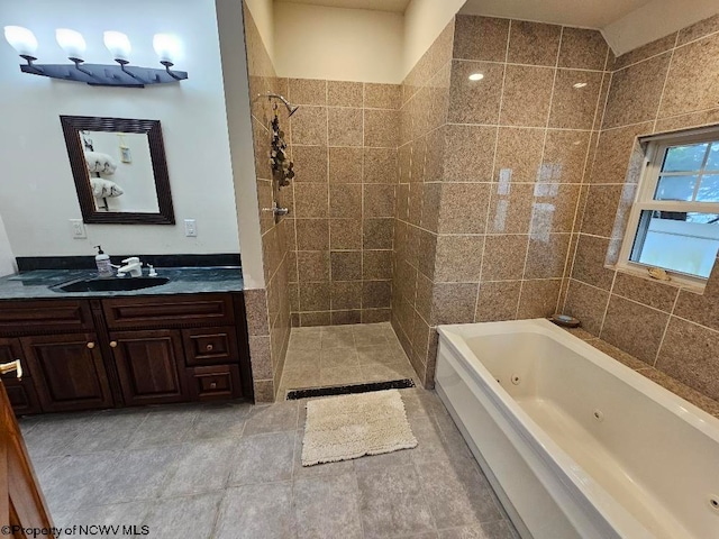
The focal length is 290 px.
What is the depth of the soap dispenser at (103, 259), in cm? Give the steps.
Opposite edges: (99, 245), (106, 276)
Real size ~ 22.1 cm
Apparent size = sqrt((106 - 99)**2 + (276 - 245)**2) = 32 px
Distance from the camera = focal length * real size / apparent size = 290 * 22.1 / 32 = 200.3 cm
